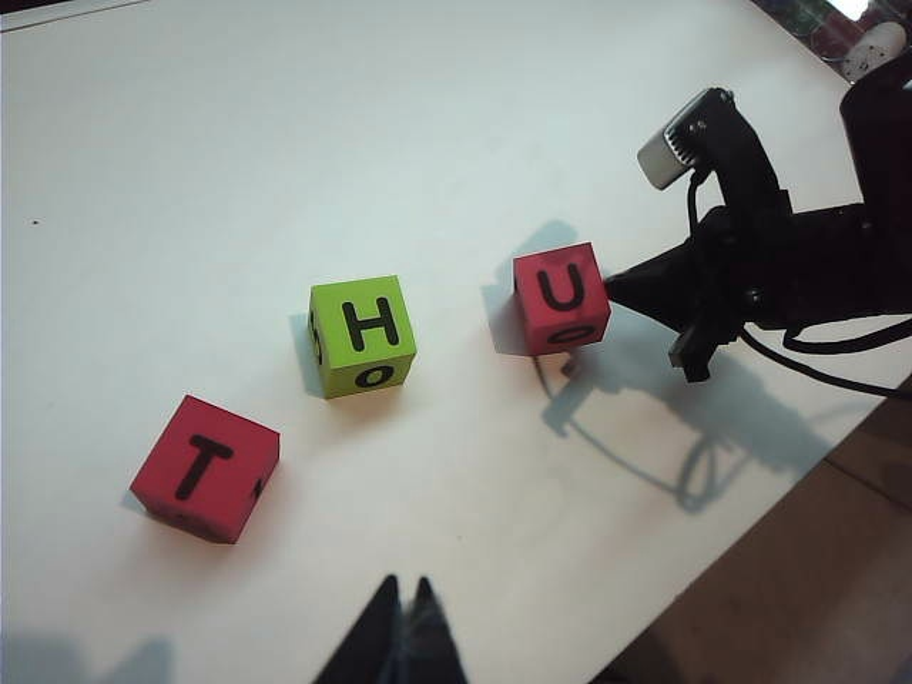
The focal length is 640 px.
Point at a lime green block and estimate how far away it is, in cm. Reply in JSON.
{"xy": [362, 338], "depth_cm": 35.9}
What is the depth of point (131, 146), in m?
0.427
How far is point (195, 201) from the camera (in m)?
0.423
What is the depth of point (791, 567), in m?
1.255
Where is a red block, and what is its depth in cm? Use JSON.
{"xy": [207, 469], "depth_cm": 31.0}
